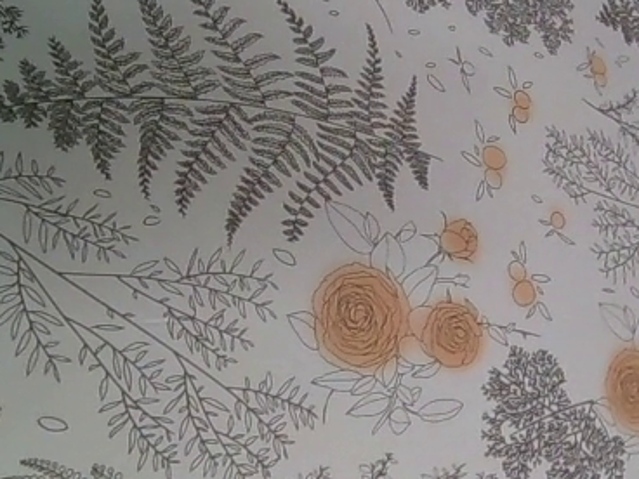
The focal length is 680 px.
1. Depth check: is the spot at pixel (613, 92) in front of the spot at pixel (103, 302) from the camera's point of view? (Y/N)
N
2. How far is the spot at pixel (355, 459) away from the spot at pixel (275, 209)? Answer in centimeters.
9.4 centimeters
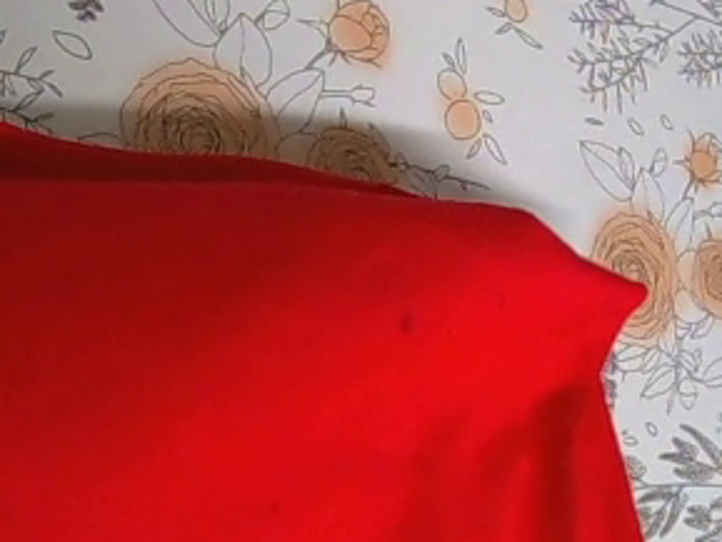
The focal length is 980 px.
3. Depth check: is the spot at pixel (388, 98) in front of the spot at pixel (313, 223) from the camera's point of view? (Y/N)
N
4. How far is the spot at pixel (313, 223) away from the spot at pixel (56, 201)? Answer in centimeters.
5.0 centimeters
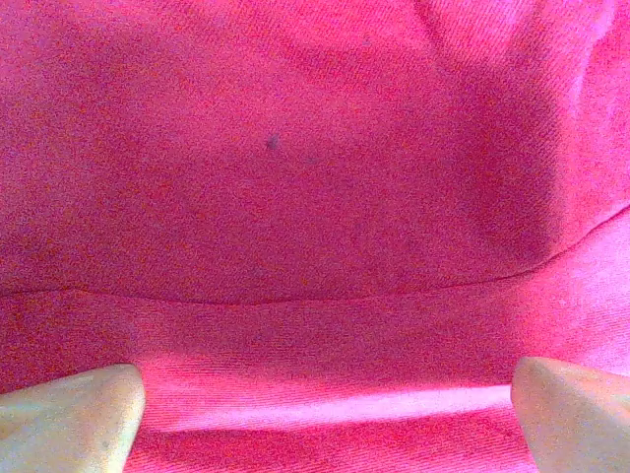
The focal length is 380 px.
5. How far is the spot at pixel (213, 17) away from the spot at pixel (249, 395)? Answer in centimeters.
8.9 centimeters
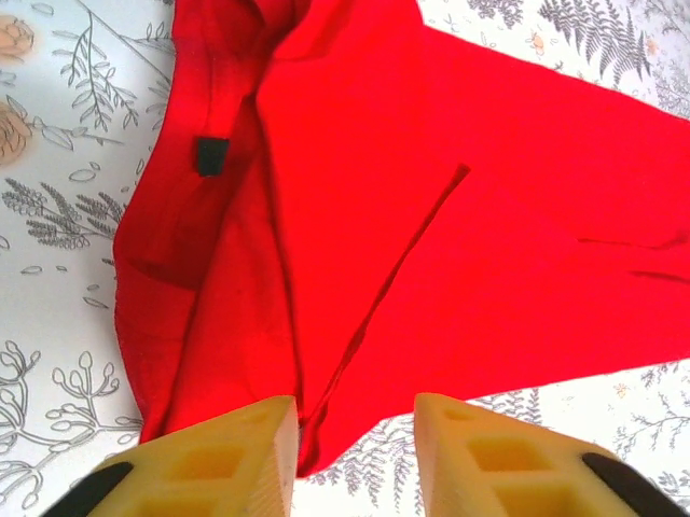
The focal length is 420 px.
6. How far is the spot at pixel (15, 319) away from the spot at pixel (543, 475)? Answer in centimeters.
17.1 centimeters
